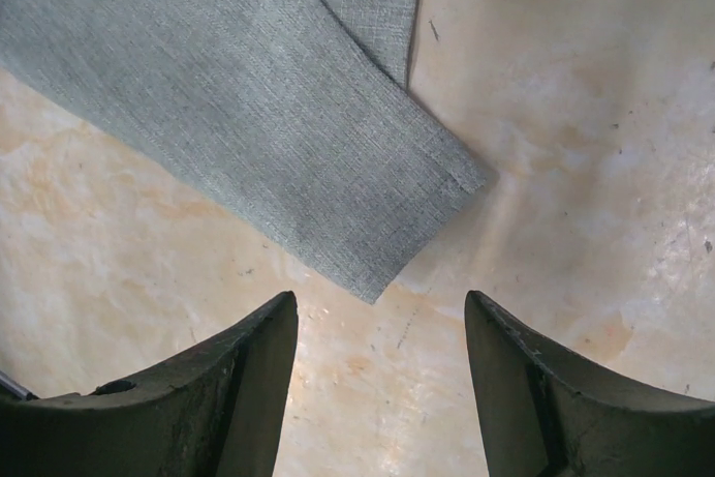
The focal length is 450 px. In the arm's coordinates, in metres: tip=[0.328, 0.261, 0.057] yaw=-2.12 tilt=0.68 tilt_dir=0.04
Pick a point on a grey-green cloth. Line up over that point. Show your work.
Grey-green cloth: pixel (236, 79)
Going straight down, the gripper lands at: (421, 261)
Gap right in the picture ~ -0.085 m
Gap up in the picture ~ 0.070 m
Picture right, in the arm's axes = (cos(yaw), sin(yaw)) = (cos(-2.12), sin(-2.12)) = (-0.522, -0.853)
Picture up, in the arm's axes = (-sin(yaw), cos(yaw)) = (0.853, -0.522)
Move = gap right * picture right + gap up * picture up = -0.085 * (-0.522, -0.853) + 0.070 * (0.853, -0.522) = (0.104, 0.036) m
Target = tip + move = (0.328, 0.261) + (0.104, 0.036) = (0.432, 0.297) m
Distance to move = sqrt(0.104**2 + 0.036**2) = 0.110 m
Lined up before the move (within 0.02 m)? 0.110 >= 0.02, so no
